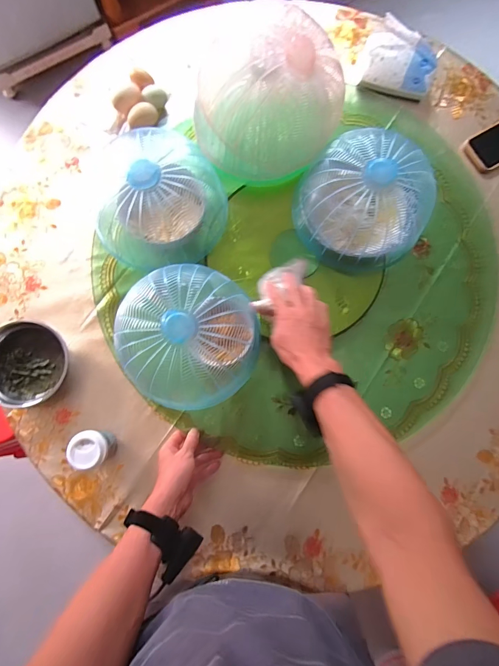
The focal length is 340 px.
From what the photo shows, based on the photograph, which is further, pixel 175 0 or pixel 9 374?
pixel 175 0

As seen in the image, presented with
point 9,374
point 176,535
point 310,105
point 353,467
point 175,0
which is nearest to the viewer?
point 353,467

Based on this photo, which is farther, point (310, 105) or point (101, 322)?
point (101, 322)

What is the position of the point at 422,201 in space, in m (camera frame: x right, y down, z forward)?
(0.288, -0.220, 0.574)

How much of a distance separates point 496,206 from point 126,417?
81.5cm

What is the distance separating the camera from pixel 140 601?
15.28 inches

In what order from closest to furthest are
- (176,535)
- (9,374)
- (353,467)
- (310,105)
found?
(353,467) < (176,535) < (310,105) < (9,374)

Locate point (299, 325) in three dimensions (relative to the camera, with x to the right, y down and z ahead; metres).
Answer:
(0.074, -0.011, 0.510)

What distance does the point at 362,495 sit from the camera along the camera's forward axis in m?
0.341

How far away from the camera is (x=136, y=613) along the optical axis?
0.377 meters

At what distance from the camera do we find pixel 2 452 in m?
0.902

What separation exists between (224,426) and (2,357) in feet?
1.345

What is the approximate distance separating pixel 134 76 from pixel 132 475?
0.760m

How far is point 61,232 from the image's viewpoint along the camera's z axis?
2.177 ft

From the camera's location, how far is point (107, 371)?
0.625 metres

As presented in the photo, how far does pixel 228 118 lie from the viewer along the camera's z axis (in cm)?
54.7

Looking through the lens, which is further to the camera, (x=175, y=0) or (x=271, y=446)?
(x=175, y=0)

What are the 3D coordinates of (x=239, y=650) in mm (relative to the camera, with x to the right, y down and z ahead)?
(-9, 269, 292)

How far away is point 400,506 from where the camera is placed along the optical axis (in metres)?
0.316

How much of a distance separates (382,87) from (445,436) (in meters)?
0.700

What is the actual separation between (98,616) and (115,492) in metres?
0.251

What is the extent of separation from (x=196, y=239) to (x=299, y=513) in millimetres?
511

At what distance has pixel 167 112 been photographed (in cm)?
72.1
